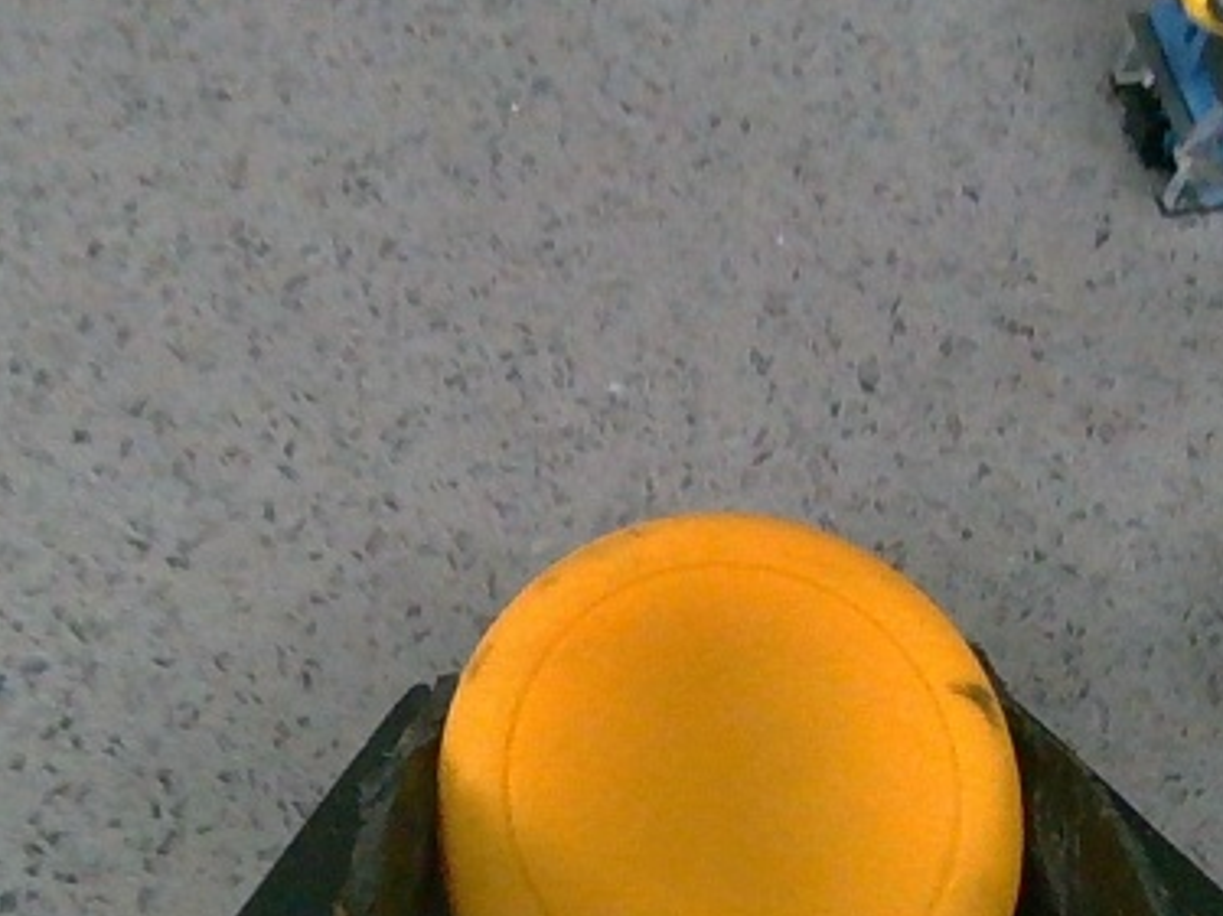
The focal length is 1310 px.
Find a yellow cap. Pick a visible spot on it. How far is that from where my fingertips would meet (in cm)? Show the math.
Where the fingertips would meet: pixel (677, 707), depth ≈ 10.2 cm
Yellow cap: pixel (735, 790), depth ≈ 8.2 cm
Forward = object depth - fingertip depth = 8.2 - 10.2 = -2.0 cm
Right of the fingertips ≈ 0.2 cm
Down from the fingertips ≈ 0.1 cm
Distance = sqrt(forward^2 + right^2 + down^2) = sqrt((-2.0)^2 + 0.2^2 + 0.1^2) = 2.0 cm
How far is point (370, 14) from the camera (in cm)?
22.8
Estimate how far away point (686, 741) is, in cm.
8.4
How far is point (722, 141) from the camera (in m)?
0.210
